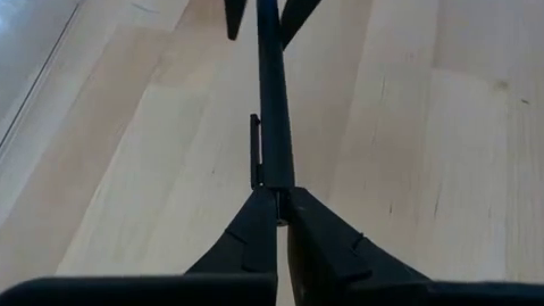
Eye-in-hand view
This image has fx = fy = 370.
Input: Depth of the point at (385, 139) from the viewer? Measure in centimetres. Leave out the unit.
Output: 23.0
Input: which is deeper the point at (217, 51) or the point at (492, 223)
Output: point at (217, 51)
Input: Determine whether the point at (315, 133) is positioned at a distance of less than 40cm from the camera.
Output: yep
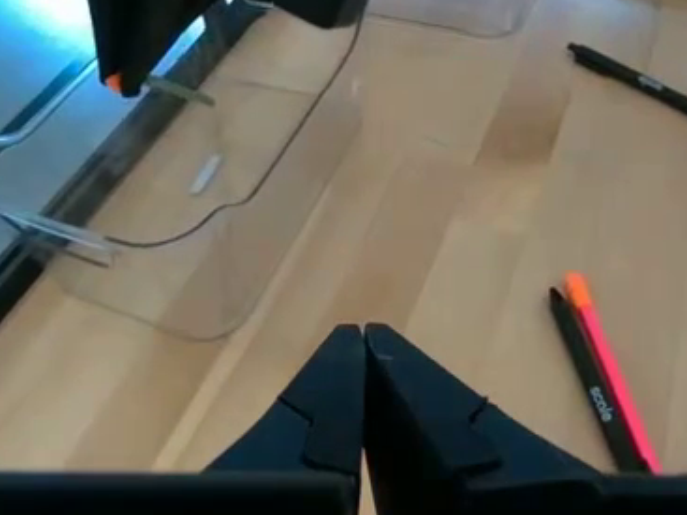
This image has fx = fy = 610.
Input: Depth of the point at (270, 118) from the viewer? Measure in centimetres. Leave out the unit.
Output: 47.7
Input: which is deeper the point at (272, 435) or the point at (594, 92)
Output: point at (594, 92)
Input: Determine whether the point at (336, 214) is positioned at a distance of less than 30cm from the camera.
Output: nope
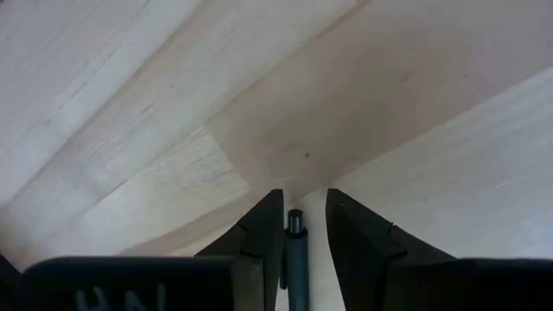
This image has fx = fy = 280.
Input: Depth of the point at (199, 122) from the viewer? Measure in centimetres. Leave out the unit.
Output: 11.2
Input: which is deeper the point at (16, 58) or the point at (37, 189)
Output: point at (37, 189)
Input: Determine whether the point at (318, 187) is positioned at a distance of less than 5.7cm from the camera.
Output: nope
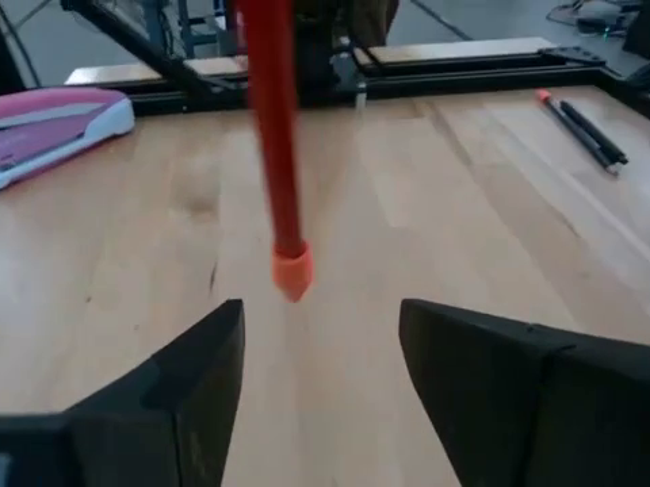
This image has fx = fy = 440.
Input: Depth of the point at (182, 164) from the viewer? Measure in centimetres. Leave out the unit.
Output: 43.9
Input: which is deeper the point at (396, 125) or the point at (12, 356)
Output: point at (396, 125)
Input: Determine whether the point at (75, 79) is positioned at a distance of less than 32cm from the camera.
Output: nope
